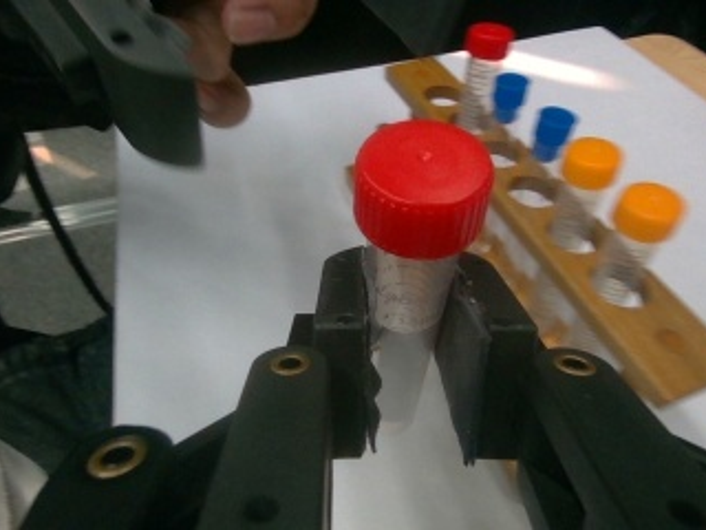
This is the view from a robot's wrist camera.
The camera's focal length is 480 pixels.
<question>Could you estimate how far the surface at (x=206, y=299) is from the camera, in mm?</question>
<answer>298 millimetres from the camera.</answer>
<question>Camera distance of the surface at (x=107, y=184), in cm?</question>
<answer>The camera is 137 centimetres from the surface at (x=107, y=184).</answer>
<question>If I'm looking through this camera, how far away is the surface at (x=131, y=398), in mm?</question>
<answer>Depth: 257 millimetres.</answer>
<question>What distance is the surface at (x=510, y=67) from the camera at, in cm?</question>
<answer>The depth is 46 centimetres.</answer>
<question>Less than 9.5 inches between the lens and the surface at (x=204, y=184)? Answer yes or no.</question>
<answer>No</answer>
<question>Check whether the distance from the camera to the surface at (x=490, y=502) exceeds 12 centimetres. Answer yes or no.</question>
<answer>Yes</answer>
